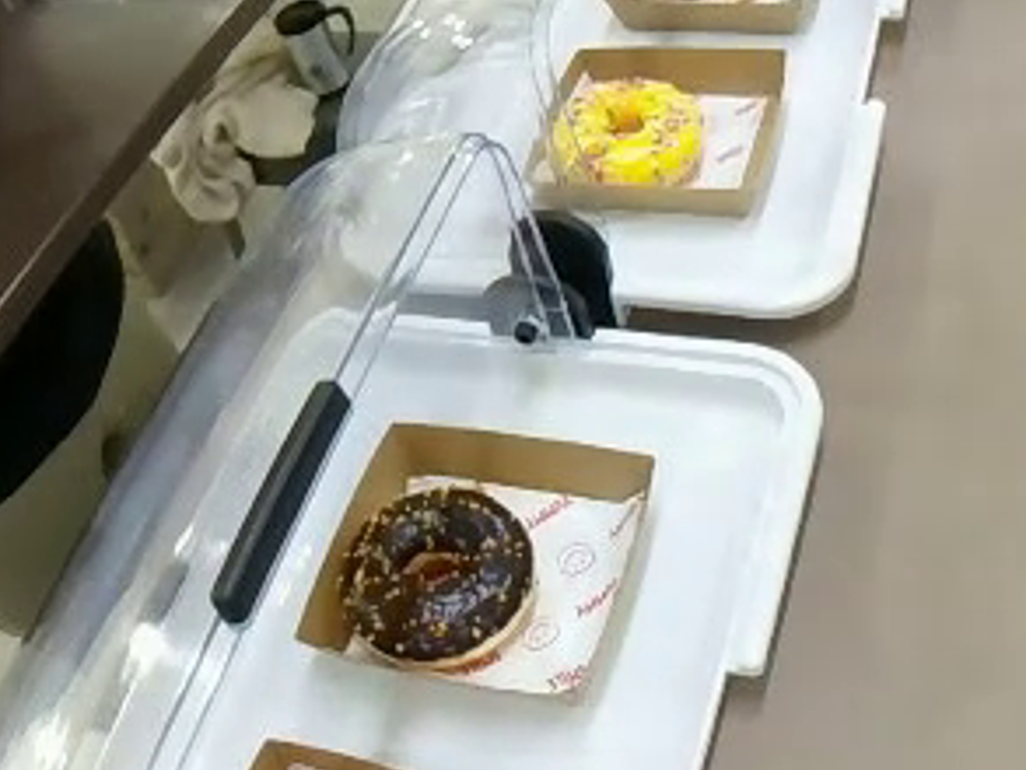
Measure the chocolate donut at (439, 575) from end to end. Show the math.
Physical span ≈ 9.0 cm
Edge pixels: (341, 579), (530, 579)
Span in pixels = 530 - 341 = 189 px
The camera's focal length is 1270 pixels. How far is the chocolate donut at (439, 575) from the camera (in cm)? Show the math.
Depth = focal length * physical span / span in pixels = 1270 * 9.0 / 189 = 60.5 cm
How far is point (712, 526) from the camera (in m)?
0.60
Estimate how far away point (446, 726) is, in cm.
56.1
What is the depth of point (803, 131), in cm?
74.7
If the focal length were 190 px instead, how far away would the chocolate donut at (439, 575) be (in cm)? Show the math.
Depth = focal length * physical span / span in pixels = 190 * 9.0 / 189 = 9.0 cm
